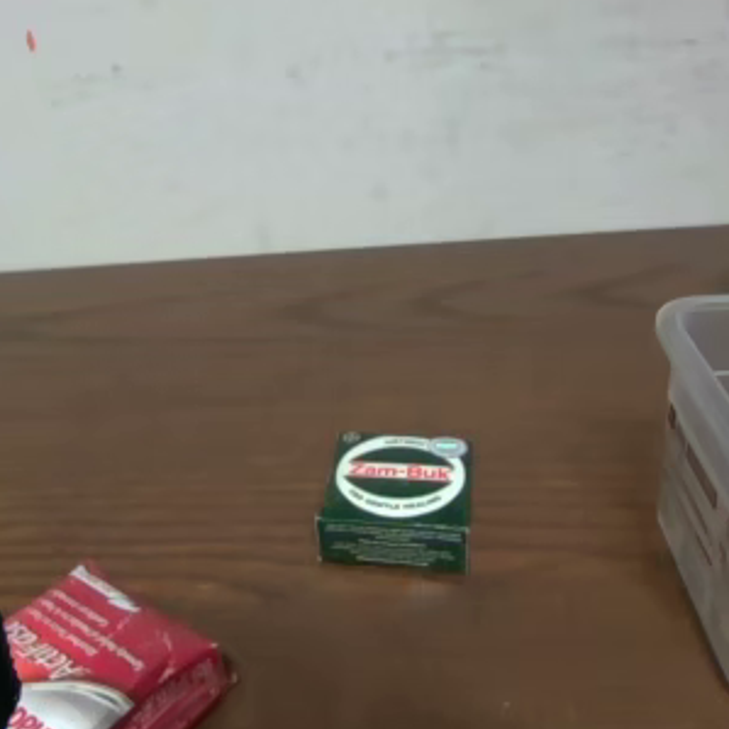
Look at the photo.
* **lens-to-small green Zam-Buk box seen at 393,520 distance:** 12.6 inches
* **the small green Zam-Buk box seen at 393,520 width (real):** 2.3 inches
